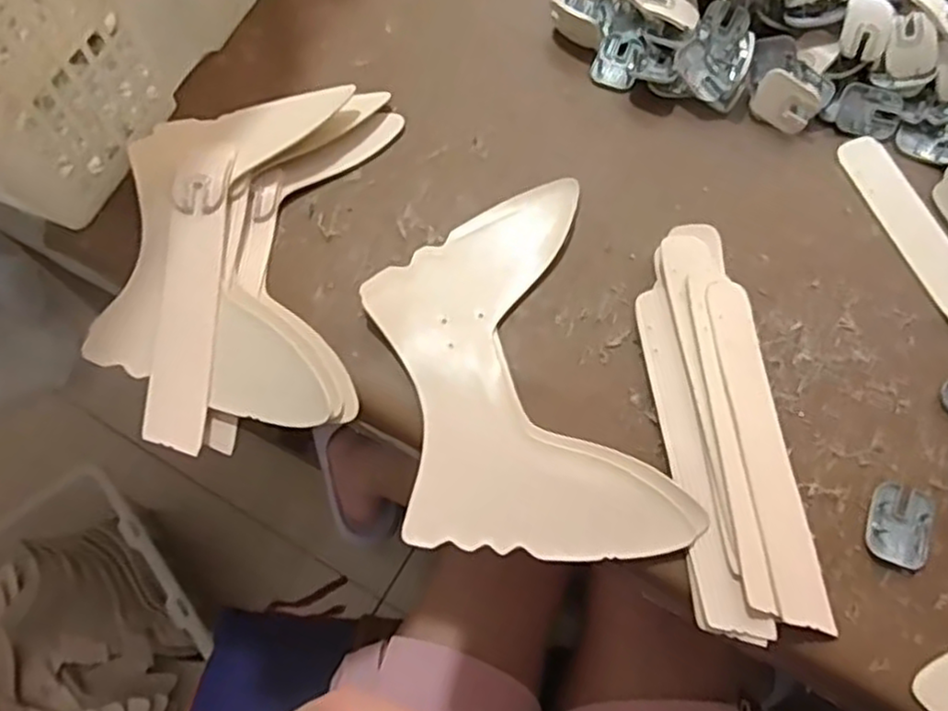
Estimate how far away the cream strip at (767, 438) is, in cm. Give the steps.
Endpoints: (719, 279), (810, 630)
Real span ≈ 19.1 cm
Span in the image = √((810 - 719)² + (630 - 279)²) = 363 px
Focal length ≈ 720 px
Distance = focal length × real span / span in the image = 720 × 19.1 / 363 = 37.9 cm
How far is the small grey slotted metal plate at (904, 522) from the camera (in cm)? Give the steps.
Endpoints: (899, 484), (899, 571)
Real span ≈ 4.4 cm
Span in the image = 571 - 484 = 87 px
Distance = focal length × real span / span in the image = 720 × 4.4 / 87 = 36.4 cm
